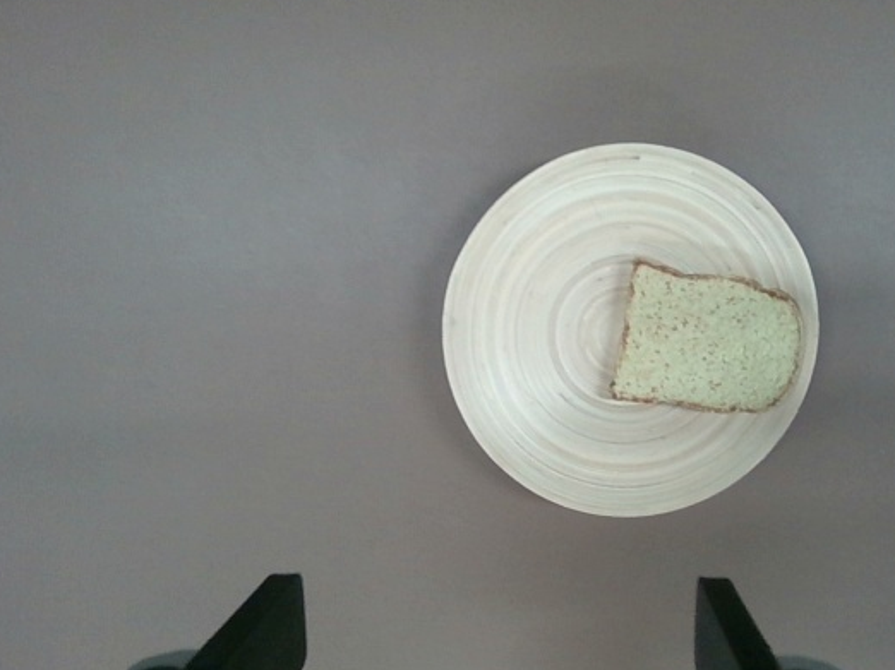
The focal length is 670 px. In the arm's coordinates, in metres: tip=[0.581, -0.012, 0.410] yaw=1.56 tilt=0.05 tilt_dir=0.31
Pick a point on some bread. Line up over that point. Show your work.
Bread: at (710, 341)
Spot straight below the gripper: (522, 376)
Gap right in the image ≈ 0.153 m
Gap up in the image ≈ 0.028 m
Image right, in the arm's axes = (cos(yaw), sin(yaw)) = (cos(1.56), sin(1.56)) = (0.011, 1.000)
Image up, in the arm's axes = (-sin(yaw), cos(yaw)) = (-1.000, 0.011)
Move = gap right · image right + gap up · image up = 0.153 · (0.011, 1.000) + 0.028 · (-1.000, 0.011) = (-0.026, 0.153) m
New position = tip + move = (0.581, -0.012) + (-0.026, 0.153) = (0.555, 0.141) m
Distance to move = √((-0.026)² + 0.153²) = 0.155 m
Lined up before moving (within 0.02 m)? 0.155 ≥ 0.02, so no
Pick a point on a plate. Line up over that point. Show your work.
Plate: at (542, 271)
Spot straight below the gripper: (522, 376)
Gap right in the image ≈ 0.018 m
Gap up in the image ≈ 0.087 m
Image right, in the arm's axes = (cos(yaw), sin(yaw)) = (cos(1.56), sin(1.56)) = (0.011, 1.000)
Image up, in the arm's axes = (-sin(yaw), cos(yaw)) = (-1.000, 0.011)
Move = gap right · image right + gap up · image up = 0.018 · (0.011, 1.000) + 0.087 · (-1.000, 0.011) = (-0.087, 0.019) m
New position = tip + move = (0.581, -0.012) + (-0.087, 0.019) = (0.494, 0.007) m
Distance to move = √((-0.087)² + 0.019²) = 0.089 m
Lined up before moving (within 0.02 m)? 0.089 ≥ 0.02, so no
